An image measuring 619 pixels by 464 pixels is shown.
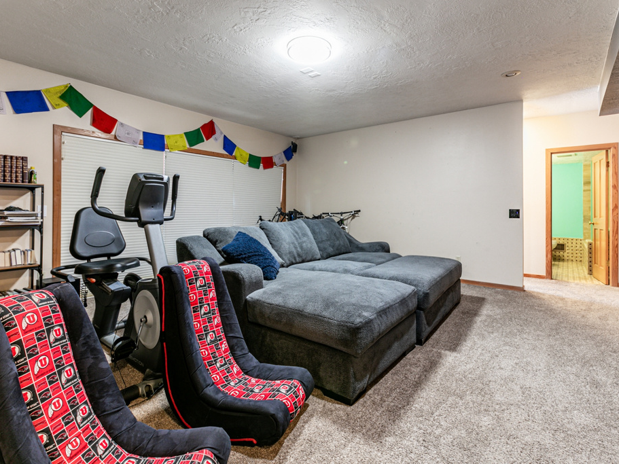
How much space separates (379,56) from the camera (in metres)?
2.98

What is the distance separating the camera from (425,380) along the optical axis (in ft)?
6.49

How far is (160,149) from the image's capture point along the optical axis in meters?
4.32

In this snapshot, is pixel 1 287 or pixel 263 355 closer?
pixel 263 355

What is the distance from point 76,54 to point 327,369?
3.42 m

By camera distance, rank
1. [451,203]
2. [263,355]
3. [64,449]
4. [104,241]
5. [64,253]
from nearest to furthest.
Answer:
[64,449] < [263,355] < [104,241] < [64,253] < [451,203]

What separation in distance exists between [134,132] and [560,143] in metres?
5.83

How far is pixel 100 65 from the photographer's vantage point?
3230mm

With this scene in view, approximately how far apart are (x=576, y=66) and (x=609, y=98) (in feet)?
1.70

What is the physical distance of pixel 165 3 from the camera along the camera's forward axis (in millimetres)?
2256

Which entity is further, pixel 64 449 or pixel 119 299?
pixel 119 299

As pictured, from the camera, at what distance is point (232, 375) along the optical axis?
1.62 meters

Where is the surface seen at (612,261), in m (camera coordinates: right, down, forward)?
(4.10, 0.41, 4.33)

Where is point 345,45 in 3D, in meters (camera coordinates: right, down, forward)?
(0.31, -1.59, 2.79)

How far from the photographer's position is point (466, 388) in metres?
1.89

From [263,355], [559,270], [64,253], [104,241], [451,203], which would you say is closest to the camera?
[263,355]

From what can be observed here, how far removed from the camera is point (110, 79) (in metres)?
3.56

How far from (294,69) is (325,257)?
79.5 inches

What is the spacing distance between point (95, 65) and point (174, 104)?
119 cm

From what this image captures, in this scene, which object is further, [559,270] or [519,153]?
[559,270]

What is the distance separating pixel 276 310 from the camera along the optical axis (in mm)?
1950

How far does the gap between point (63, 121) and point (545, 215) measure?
6313 mm

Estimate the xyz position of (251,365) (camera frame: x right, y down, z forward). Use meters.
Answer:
(-0.30, 0.69, 1.71)
